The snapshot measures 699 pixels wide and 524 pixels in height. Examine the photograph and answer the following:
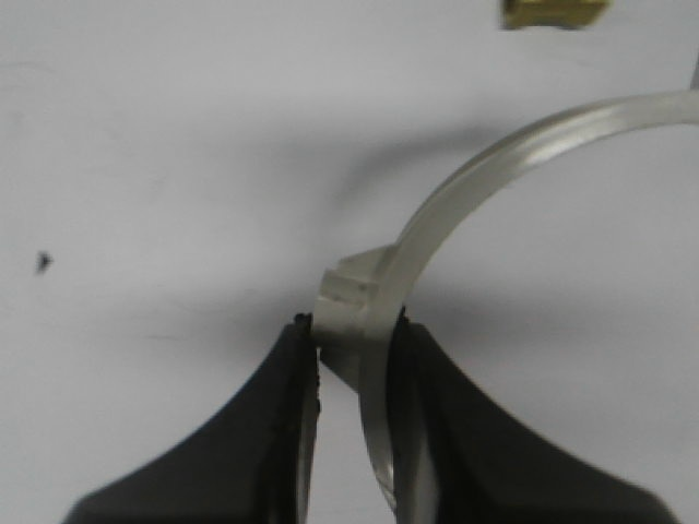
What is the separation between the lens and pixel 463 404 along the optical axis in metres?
0.084

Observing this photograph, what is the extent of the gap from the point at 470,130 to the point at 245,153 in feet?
0.304

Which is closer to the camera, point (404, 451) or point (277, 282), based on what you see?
point (404, 451)

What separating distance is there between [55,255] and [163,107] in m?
0.075

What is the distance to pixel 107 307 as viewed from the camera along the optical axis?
0.222 meters

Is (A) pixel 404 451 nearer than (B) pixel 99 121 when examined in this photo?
Yes

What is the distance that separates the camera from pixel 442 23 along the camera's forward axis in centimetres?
21.7

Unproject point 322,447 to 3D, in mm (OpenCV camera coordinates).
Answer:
(-12, 90, 232)

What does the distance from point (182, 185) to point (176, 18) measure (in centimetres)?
6.5

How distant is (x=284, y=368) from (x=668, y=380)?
20.6 cm

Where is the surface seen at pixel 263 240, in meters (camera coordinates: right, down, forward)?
(-0.036, 0.001, 0.222)

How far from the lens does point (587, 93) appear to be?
221 millimetres

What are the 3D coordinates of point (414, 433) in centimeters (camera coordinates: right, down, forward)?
(1.1, 3.4, 9.4)

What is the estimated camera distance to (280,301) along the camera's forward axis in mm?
225

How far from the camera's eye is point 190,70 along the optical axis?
21.5cm

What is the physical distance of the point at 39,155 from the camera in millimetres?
216

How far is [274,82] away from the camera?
216mm

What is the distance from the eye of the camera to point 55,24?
211 millimetres

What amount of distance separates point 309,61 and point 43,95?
4.17 inches

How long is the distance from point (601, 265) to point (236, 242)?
0.505 ft
